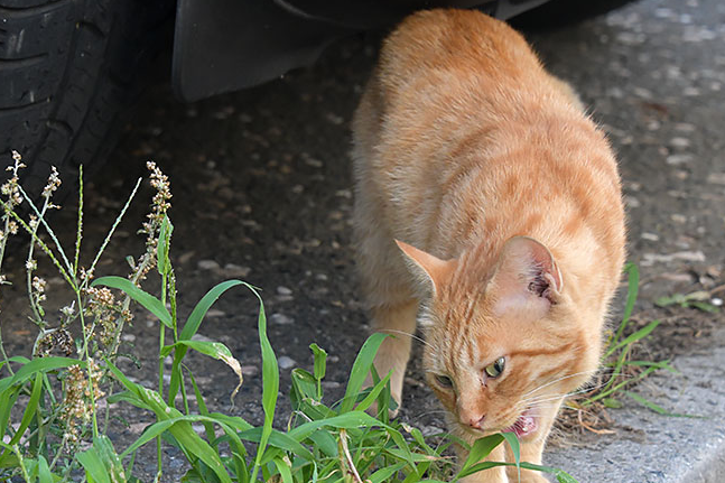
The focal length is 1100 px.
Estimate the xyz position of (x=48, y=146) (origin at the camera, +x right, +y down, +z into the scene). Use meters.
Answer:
(-0.75, -0.23, 2.61)

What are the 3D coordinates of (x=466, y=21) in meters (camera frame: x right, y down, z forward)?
(0.28, -0.59, 2.97)

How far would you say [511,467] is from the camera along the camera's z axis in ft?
8.15

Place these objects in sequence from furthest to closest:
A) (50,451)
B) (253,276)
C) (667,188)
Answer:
(667,188), (253,276), (50,451)

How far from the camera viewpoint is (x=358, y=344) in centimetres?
305

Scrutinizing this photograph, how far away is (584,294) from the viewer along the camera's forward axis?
2.25 metres

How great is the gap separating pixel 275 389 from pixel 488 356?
1.45 feet

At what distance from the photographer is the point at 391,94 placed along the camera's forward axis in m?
2.92

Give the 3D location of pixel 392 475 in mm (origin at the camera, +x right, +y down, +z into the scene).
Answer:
(60, 463, 2153)

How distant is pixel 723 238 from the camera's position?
377 cm

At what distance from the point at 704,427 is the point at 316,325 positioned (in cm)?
108

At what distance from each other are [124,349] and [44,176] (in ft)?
1.62

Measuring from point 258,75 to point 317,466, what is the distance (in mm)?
1079

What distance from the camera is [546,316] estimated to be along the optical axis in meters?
2.15

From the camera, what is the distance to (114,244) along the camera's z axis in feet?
11.2

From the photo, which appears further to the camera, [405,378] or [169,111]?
[169,111]

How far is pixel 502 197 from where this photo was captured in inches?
96.0

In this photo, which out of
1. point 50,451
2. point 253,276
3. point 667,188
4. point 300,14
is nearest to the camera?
point 50,451

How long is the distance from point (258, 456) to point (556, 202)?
91cm

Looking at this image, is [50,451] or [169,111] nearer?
[50,451]

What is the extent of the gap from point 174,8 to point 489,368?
4.12 feet

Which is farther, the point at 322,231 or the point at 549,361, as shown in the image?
the point at 322,231

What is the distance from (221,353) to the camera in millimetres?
1908
